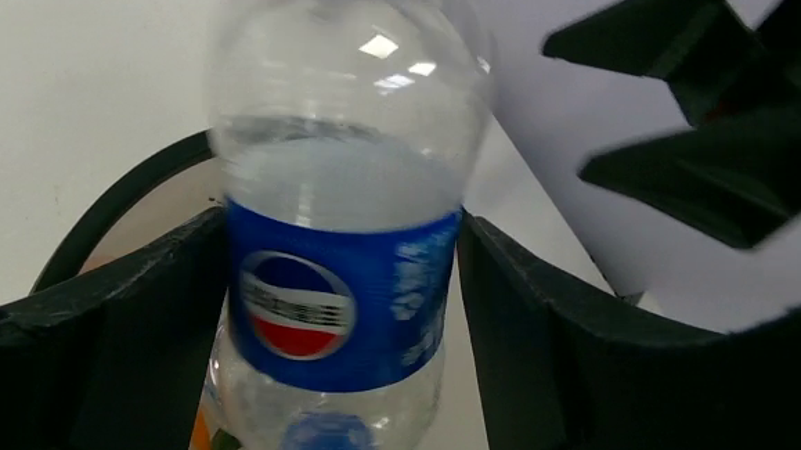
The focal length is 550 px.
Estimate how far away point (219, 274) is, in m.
0.137
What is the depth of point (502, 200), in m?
0.643
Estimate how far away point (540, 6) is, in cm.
63.5
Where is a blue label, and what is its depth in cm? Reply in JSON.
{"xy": [339, 312], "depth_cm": 12.6}
